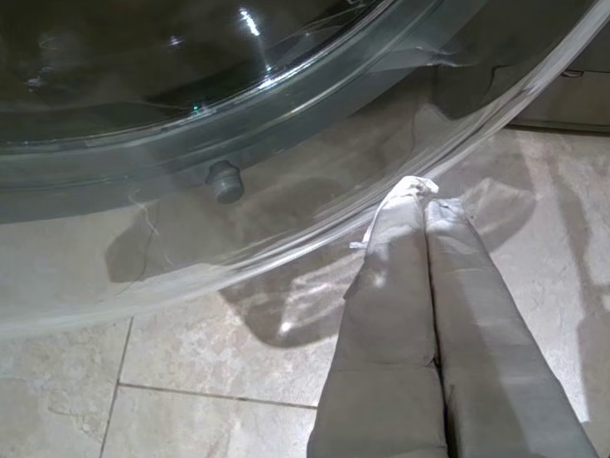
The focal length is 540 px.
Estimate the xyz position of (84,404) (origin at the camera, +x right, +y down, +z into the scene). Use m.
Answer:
(-0.266, 0.215, 0.695)

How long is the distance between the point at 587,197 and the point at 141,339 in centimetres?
59.9

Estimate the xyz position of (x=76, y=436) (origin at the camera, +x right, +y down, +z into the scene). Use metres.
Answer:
(-0.272, 0.251, 0.684)

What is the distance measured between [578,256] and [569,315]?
0.077m

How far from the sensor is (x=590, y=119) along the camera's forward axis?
64.7cm

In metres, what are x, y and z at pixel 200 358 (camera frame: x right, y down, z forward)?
(-0.127, 0.159, 0.688)

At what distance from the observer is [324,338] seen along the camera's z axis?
0.668 meters

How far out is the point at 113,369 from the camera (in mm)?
704

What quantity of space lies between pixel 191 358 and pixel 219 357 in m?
0.034

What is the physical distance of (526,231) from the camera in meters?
0.663

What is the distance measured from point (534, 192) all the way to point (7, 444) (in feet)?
2.388

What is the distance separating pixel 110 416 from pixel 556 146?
0.664 metres

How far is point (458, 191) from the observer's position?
695 millimetres

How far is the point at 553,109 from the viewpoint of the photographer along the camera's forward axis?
25.14 inches

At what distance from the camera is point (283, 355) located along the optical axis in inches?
26.36

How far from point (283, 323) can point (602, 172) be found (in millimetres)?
458

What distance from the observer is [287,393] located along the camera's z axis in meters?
0.654

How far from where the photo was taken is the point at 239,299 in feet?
2.307
